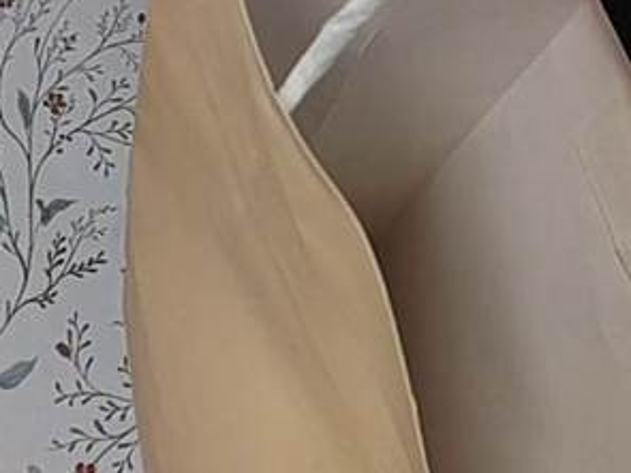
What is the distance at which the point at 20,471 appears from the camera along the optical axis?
400mm

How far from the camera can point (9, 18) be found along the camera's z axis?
0.483 metres

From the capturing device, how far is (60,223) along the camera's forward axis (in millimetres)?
457

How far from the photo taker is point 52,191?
46.1cm

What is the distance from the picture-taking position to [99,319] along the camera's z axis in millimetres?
447

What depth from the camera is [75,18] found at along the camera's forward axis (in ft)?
1.654

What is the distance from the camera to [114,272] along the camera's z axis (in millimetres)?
460

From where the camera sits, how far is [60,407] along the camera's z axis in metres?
0.422
